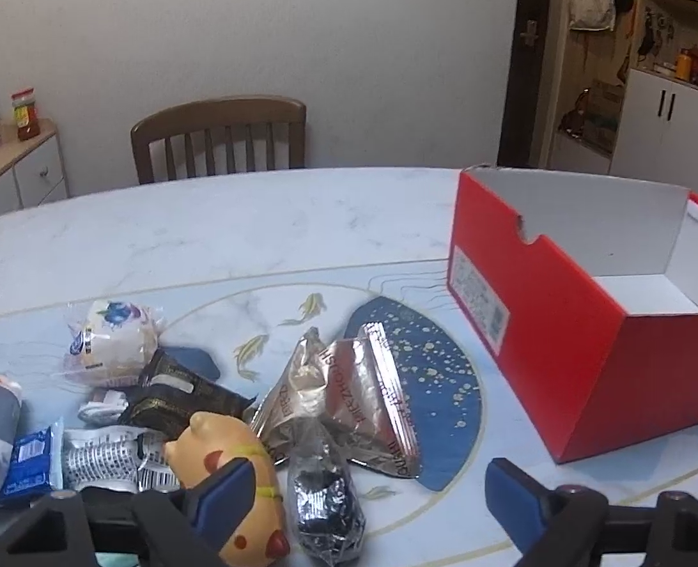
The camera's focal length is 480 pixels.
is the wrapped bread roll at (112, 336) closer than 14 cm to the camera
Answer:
no
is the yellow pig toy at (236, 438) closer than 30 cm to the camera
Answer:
yes
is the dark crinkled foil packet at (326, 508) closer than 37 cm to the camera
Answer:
yes
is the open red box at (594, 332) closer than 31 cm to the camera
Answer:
yes
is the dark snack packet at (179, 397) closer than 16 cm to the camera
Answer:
no
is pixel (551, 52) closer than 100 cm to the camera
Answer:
no
